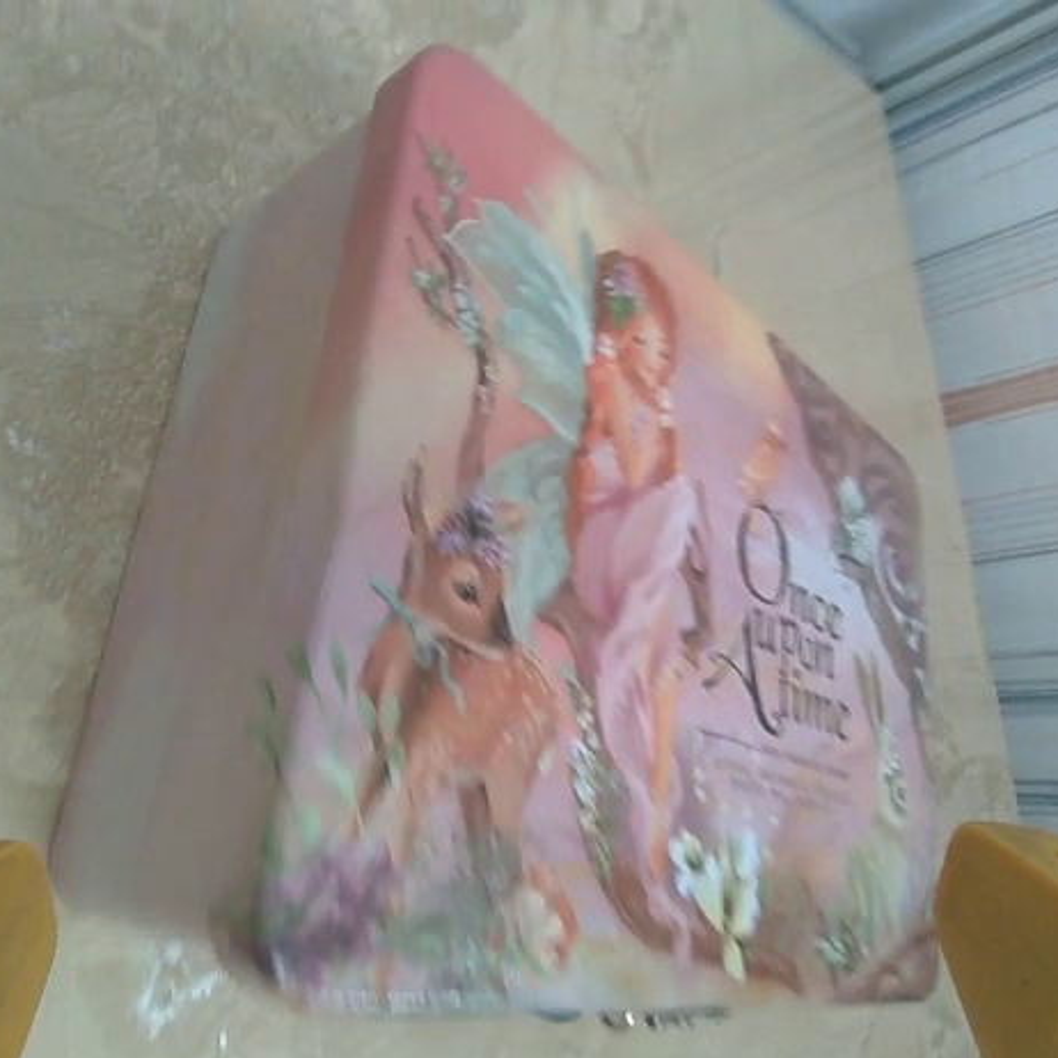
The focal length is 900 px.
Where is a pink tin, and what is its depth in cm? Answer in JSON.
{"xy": [514, 669], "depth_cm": 16.3}
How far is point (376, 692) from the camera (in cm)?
13.9
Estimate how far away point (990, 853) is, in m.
0.084
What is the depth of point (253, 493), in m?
0.162
